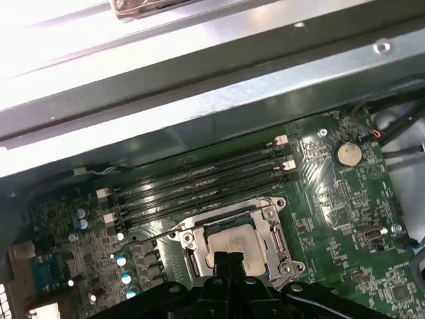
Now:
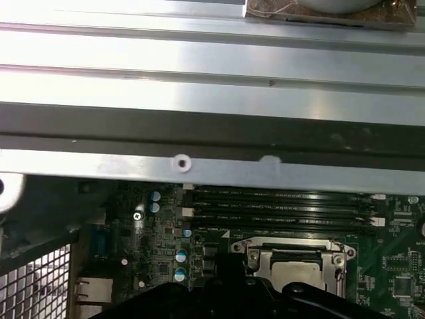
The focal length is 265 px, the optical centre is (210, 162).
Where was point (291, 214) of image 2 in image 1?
[212, 185]
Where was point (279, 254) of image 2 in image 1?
[212, 227]
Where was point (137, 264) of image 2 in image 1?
[88, 281]
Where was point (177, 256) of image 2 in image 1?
[118, 261]
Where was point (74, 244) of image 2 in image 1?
[9, 282]
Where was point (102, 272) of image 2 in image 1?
[50, 299]
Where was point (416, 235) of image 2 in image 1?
[335, 165]
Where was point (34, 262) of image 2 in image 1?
out of view
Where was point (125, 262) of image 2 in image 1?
[71, 284]
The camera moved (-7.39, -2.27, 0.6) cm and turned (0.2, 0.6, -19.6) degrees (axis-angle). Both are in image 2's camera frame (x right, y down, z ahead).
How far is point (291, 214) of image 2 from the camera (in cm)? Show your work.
Match in image 1: (212, 185)
Lens distortion: small
With the camera's turn undone = (212, 185) rotated by (-0.2, -0.6, 19.6) degrees = (201, 185)
Shift in x = 201 - 291 = -90 px
Pixels from centre = 201 - 210 = -9 px
Depth = (focal length * move right - pixels from centre * move ahead) / shift = (265 * (-7.39) - (-9) * 0.6) / (-90) = (-1958.35 - (-5.4)) / (-90) = -1952.95 / (-90) = 21.7 cm
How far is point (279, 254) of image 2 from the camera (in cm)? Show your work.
Match in image 1: (212, 227)
Lens distortion: small
With the camera's turn undone = (212, 227) rotated by (-0.2, -0.6, 19.6) degrees = (187, 224)
Shift in x = 187 - 279 = -92 px
Pixels from centre = 187 - 210 = -23 px
Depth = (focal length * move right - pixels from centre * move ahead) / shift = (265 * (-7.39) - (-23) * 0.6) / (-92) = (-1958.35 - (-13.8)) / (-92) = -1944.55 / (-92) = 21.1 cm
